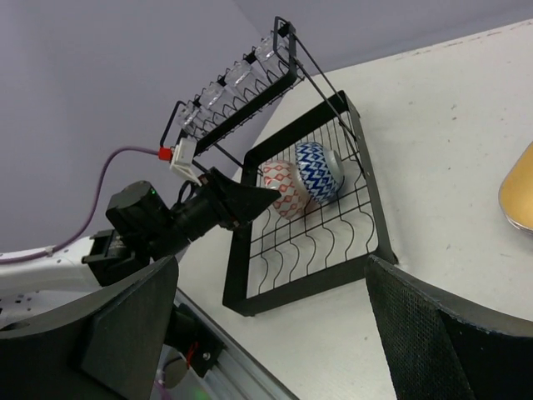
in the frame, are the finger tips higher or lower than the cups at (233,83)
Lower
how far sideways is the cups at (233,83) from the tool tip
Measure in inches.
left by 2.5
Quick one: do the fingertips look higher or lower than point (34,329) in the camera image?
Higher
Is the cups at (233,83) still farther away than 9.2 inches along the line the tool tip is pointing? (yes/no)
Yes
